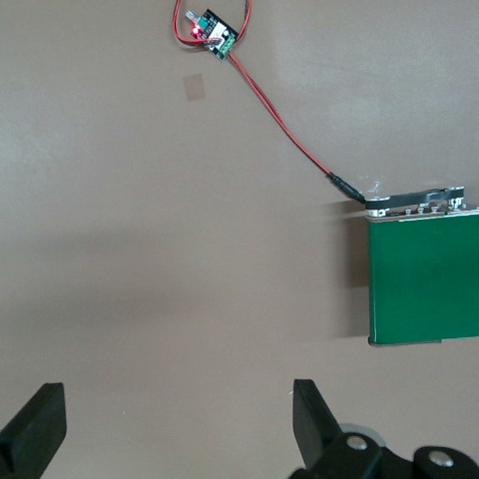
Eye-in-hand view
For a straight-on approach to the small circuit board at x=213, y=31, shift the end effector 0.02m to the right and 0.29m up.
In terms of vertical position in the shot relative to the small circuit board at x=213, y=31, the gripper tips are further down.
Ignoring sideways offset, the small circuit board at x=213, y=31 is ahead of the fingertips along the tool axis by 0.32m.
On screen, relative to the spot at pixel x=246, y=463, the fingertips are higher.
